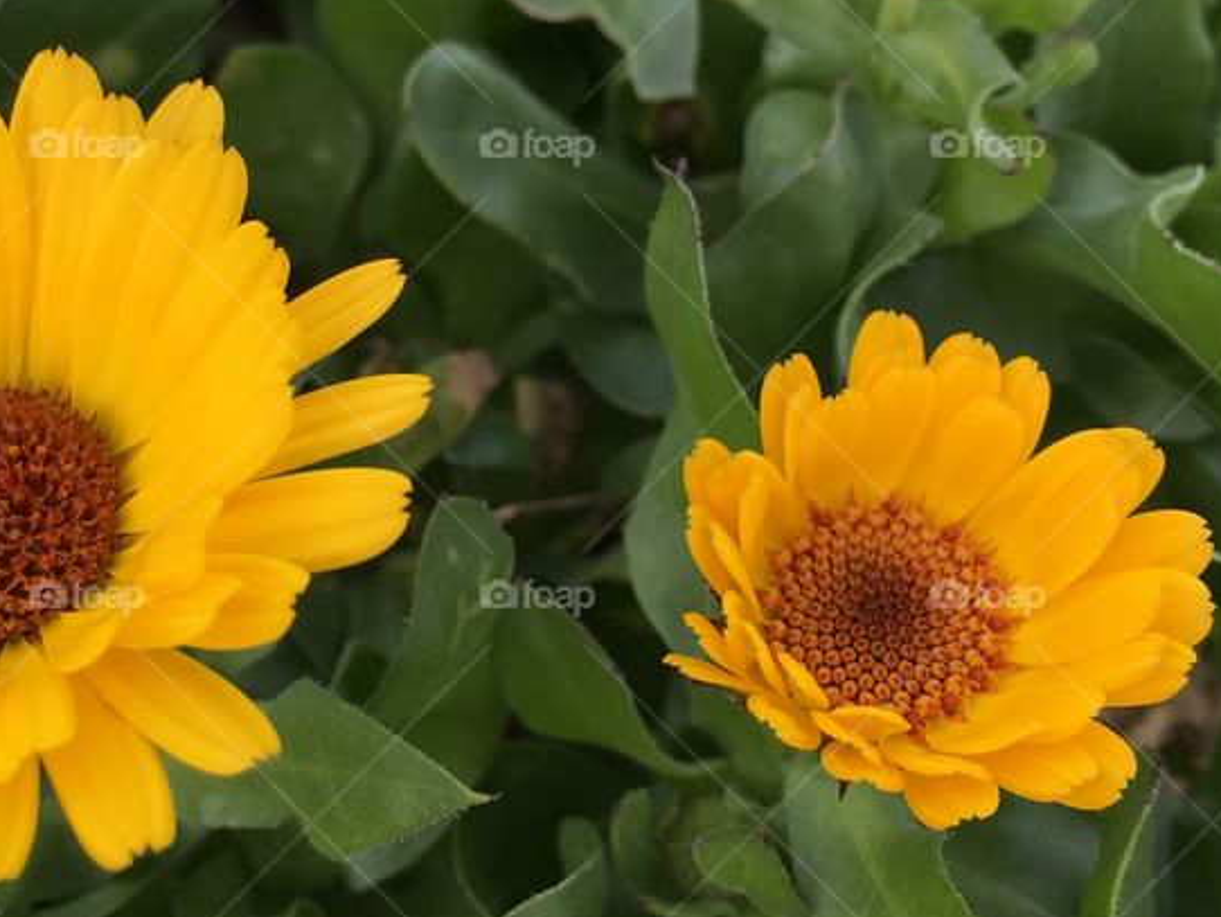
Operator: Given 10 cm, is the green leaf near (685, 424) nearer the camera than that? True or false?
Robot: False
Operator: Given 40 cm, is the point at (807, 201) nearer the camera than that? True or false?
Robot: True
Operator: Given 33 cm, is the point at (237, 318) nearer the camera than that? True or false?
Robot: True
